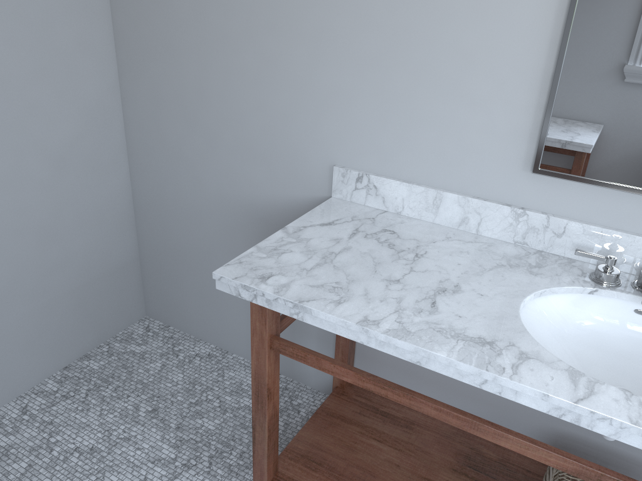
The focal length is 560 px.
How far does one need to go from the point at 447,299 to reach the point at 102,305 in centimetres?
170

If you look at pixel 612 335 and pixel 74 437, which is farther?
pixel 74 437

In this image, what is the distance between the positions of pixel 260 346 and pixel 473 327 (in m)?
0.55

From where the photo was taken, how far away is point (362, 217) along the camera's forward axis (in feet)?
5.73

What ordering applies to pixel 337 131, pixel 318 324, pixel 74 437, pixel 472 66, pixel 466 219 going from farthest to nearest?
pixel 74 437
pixel 337 131
pixel 466 219
pixel 472 66
pixel 318 324

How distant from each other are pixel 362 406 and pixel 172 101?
4.38 feet

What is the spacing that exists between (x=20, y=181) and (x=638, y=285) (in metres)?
1.97

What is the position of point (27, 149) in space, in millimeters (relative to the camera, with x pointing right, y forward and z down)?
(-1031, 1956, -321)

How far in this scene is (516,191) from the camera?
1580mm

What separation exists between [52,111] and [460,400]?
5.84 ft

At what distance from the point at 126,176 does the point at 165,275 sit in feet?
1.55

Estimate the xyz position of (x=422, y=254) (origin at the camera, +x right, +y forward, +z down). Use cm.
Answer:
(28, 154, 4)

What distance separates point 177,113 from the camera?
6.97 ft

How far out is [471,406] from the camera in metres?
1.94

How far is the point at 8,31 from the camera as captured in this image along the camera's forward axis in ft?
5.88

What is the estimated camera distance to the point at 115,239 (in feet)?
7.94

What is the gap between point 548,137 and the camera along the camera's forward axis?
4.79ft

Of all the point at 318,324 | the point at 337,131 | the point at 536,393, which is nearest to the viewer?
the point at 536,393

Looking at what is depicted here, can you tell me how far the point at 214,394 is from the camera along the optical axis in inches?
88.7

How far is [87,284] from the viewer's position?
2349 mm

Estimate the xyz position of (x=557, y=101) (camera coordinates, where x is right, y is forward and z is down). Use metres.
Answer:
(0.60, 1.42, -0.35)

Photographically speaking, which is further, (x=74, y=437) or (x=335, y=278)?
(x=74, y=437)
